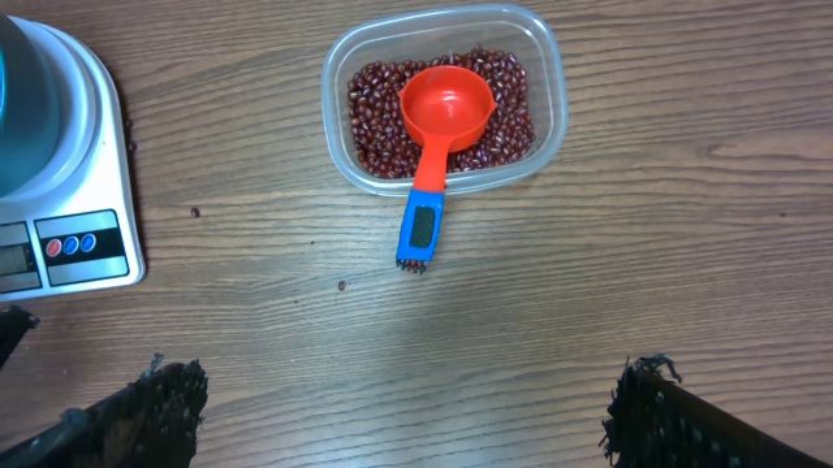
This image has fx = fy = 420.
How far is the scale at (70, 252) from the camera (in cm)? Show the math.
Actual span ~ 20.3 cm
Edges: (72, 38), (72, 291)
Apparent span = 291 - 38 = 253 px
Depth = focal length * actual span / apparent span = 420 * 20.3 / 253 = 33.7 cm
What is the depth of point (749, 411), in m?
0.34
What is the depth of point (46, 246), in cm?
33.9
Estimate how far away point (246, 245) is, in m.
0.35
